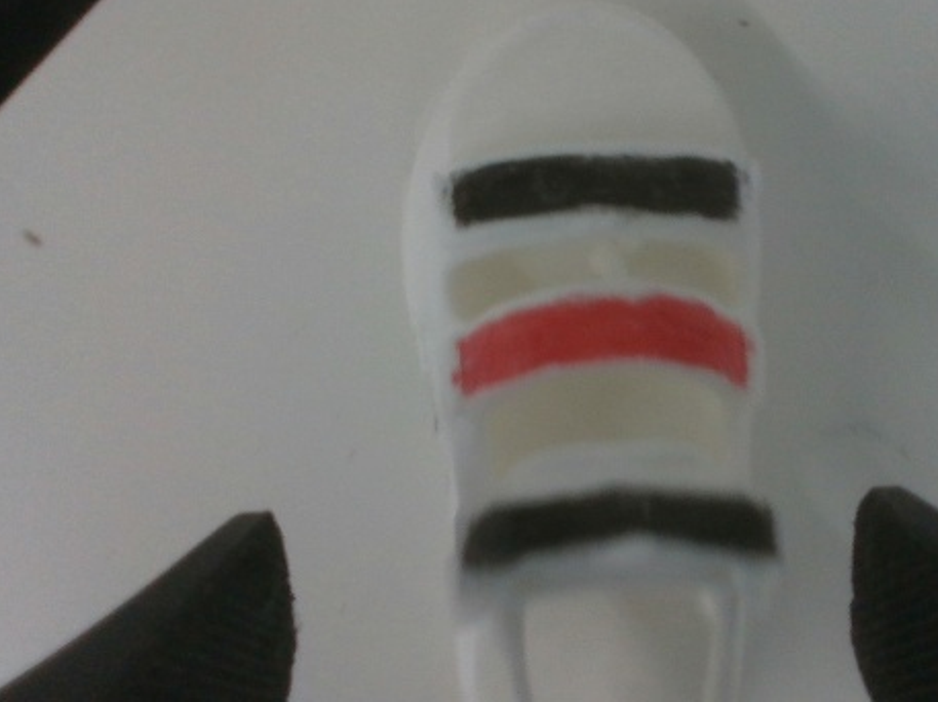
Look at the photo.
(1) Tell me the sideways offset of the shoe relative to the end effector. Use m.
Solution: Should be 0.002 m to the right.
(2) How far forward is the shoe, measured from the fingertips along where the gripper points? Use m.
Solution: Close to 0.018 m.
(3) Compute the up-down displacement of the shoe from the gripper's pointing axis in the tool frame. Use m.
Solution: Just 0.021 m up.
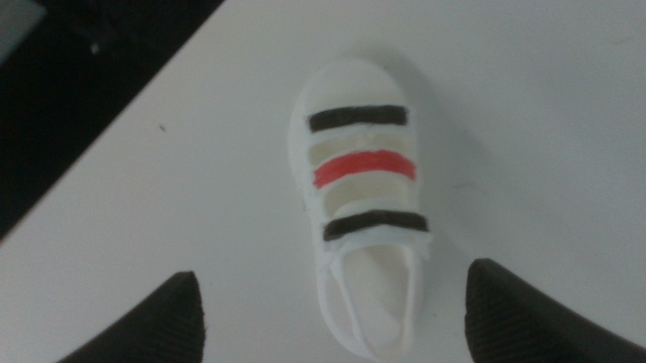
(4) Tell me the sideways offset of the shoe located at (360, 211) relative to the end effector. Use m.
Solution: Should be 0.011 m to the right.
(5) How far forward is the shoe located at (360, 211), measured from the fingertips along where the gripper points? Use m.
Solution: Close to 0.067 m.
